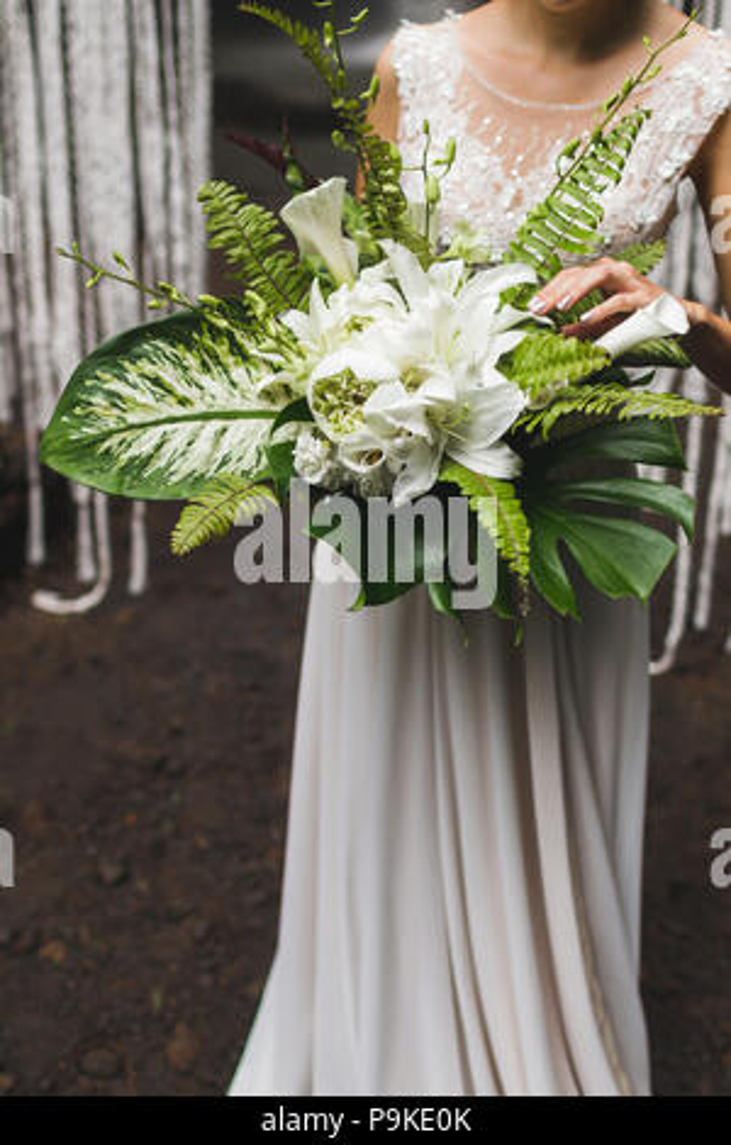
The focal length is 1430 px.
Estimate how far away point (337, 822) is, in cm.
170.2
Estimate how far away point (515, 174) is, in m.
1.554
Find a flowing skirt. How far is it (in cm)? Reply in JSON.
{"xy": [459, 858], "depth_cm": 167.1}
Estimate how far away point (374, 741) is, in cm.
164.5
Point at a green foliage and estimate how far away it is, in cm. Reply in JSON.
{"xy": [588, 183], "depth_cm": 121.8}
